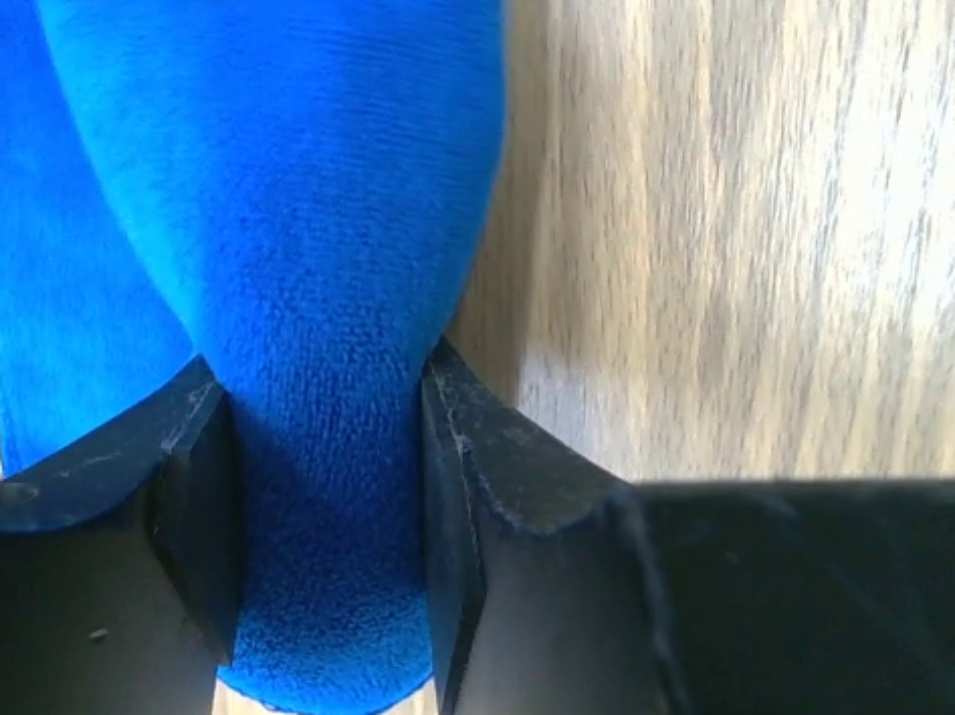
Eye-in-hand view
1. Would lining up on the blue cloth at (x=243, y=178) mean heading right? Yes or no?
no
